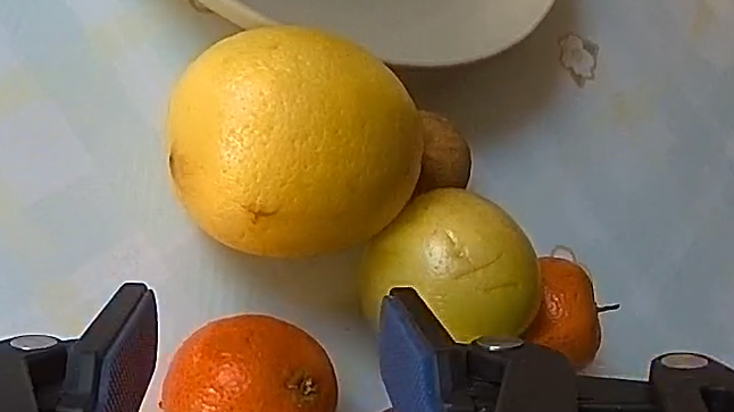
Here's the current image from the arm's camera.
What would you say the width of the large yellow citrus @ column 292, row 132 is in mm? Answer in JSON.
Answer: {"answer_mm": 58}
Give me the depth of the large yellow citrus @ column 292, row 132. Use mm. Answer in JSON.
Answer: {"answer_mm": 180}
